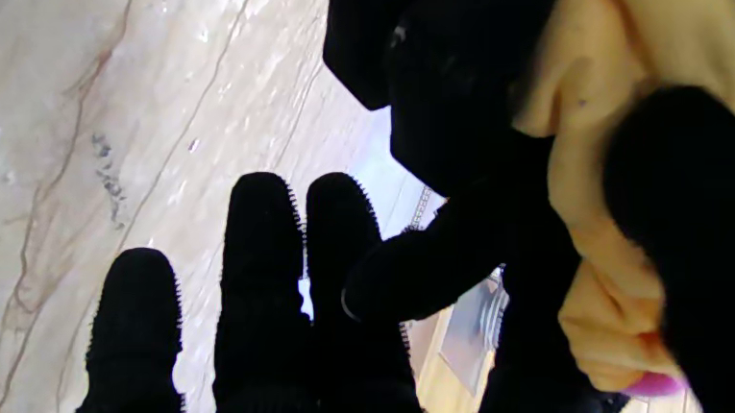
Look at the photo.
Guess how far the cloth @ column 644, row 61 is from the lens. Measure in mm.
82
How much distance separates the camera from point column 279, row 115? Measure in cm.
30.4
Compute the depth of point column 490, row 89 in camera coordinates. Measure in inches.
3.3
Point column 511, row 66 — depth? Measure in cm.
8.3
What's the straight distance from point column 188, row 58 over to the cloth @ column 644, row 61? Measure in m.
0.157
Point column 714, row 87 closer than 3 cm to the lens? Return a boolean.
false
